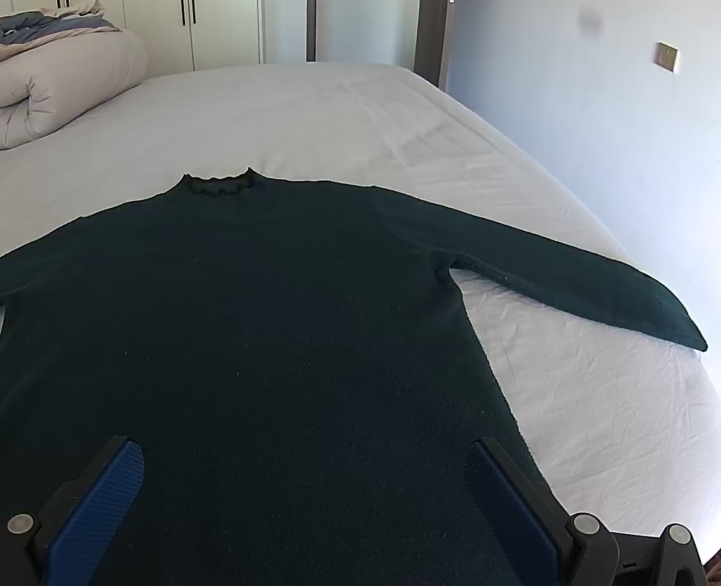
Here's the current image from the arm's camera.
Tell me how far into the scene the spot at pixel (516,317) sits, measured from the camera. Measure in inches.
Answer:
Approximately 14.4 inches
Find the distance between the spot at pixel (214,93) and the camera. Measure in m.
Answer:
Approximately 0.995 metres
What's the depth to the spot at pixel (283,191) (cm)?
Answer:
Approximately 52.3 centimetres
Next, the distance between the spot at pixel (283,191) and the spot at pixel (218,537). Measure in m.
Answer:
Approximately 0.440 metres
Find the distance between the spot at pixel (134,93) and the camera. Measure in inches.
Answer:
Approximately 44.5 inches
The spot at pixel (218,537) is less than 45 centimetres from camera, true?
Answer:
Yep
